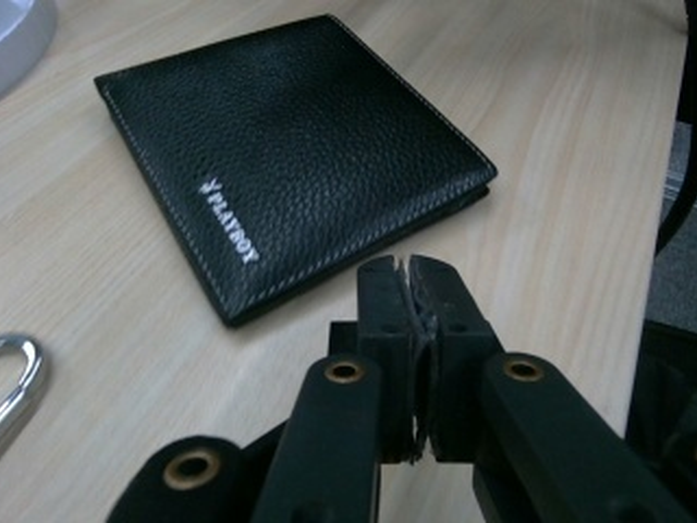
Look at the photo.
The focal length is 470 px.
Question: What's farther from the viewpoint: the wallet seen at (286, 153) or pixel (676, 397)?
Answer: pixel (676, 397)

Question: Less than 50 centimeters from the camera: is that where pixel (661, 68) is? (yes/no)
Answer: Yes

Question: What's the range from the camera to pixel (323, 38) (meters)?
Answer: 0.197

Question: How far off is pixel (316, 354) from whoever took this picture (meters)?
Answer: 0.131

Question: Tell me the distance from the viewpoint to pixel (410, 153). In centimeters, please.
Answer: 16.1

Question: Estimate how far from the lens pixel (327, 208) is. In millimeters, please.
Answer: 146

